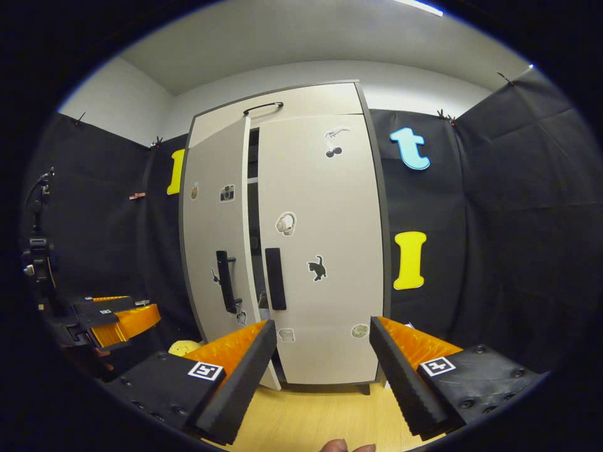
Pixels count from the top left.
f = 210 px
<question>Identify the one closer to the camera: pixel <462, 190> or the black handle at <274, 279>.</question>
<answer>black handle at <274, 279></answer>
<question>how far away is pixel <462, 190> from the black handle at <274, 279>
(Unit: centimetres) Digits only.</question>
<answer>106.5</answer>
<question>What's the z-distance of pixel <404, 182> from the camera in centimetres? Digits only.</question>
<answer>86.7</answer>
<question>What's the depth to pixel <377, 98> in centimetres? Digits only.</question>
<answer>92.6</answer>
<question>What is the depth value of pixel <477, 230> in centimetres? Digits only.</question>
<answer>72.6</answer>
